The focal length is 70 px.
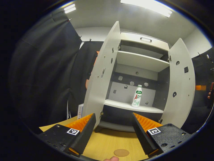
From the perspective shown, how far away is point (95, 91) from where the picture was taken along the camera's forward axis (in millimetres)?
287

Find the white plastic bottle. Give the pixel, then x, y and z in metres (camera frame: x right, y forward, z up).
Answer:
(137, 96), at (0.229, 0.502, -0.138)

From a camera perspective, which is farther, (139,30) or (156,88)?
(139,30)

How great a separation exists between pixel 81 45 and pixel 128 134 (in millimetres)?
1561

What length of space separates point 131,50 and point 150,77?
0.408 m

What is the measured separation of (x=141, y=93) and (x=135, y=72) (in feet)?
1.045

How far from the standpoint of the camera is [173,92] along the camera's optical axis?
0.312 metres

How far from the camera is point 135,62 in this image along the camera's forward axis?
62.8cm

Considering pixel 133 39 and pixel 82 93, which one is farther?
pixel 82 93

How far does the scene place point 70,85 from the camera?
0.932 meters

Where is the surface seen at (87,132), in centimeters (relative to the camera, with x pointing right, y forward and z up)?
(-3.4, 8.2, -9.2)

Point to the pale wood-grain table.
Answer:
[105,143]

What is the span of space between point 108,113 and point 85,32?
1.924 m

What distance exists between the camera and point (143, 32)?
1355 mm

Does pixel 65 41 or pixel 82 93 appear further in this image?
pixel 82 93

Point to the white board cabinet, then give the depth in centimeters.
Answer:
(141,60), 56.2 centimeters

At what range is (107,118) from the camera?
0.568 metres

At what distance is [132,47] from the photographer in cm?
60.7

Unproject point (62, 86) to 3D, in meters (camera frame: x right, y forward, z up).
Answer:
(-0.578, 0.802, -0.089)

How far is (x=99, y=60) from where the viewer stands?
25.1 centimetres
